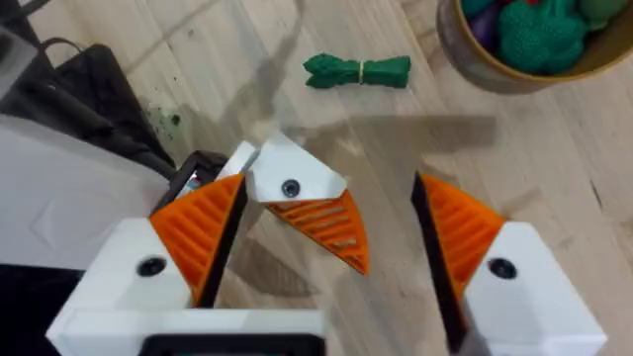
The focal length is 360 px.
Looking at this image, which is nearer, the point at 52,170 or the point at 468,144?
the point at 52,170

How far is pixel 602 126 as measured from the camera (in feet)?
1.12

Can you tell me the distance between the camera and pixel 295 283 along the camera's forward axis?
39.7 cm

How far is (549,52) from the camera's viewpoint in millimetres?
269

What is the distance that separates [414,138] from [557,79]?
13.5cm

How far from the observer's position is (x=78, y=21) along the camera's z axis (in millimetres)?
388

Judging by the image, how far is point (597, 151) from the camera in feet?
1.13

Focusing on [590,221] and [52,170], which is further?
[590,221]

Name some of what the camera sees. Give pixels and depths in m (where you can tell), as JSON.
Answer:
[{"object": "green vegetable", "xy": [357, 72], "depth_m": 0.347}, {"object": "bucket", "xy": [496, 80]}]

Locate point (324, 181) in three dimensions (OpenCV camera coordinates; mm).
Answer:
(2, 5, 203)

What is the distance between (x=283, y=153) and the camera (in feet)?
0.66

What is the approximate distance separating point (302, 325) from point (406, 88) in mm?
306

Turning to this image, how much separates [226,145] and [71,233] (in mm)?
225

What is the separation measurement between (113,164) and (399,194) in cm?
26.7

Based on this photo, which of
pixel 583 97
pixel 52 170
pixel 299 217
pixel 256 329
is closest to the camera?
pixel 256 329

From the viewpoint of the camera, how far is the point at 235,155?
0.19 metres

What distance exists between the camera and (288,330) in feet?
0.30

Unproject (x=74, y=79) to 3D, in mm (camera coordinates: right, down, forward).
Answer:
(-253, -96, 371)
